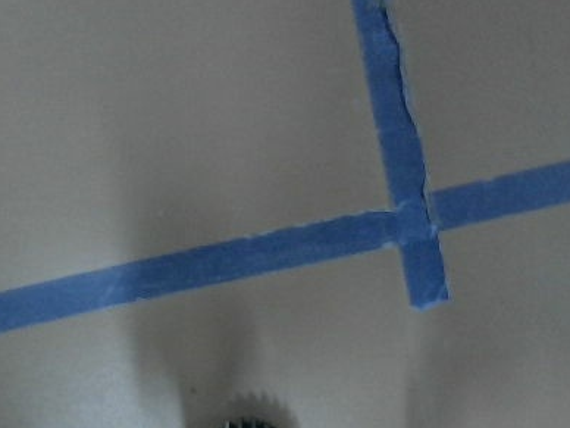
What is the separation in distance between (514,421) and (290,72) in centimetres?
10.5

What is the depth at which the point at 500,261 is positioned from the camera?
6.85 inches

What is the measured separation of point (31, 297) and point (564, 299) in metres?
0.134

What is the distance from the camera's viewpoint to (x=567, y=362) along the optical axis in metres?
0.176

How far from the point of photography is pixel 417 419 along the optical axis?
175 mm

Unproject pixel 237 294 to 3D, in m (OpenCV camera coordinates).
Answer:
(-0.012, 0.020, 0.170)

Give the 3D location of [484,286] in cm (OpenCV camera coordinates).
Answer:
(5.0, 1.8, 17.4)

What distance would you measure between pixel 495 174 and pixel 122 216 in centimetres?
9.2

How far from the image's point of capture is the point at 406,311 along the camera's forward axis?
17.3 centimetres

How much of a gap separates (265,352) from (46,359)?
56mm

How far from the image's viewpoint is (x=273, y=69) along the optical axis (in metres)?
0.168

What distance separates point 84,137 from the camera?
0.166 meters

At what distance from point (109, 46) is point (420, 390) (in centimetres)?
11.5

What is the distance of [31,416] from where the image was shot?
0.553ft

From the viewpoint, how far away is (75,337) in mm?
168

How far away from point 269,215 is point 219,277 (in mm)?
20

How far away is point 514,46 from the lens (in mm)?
172

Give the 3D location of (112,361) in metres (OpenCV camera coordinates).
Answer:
(-0.044, 0.037, 0.169)
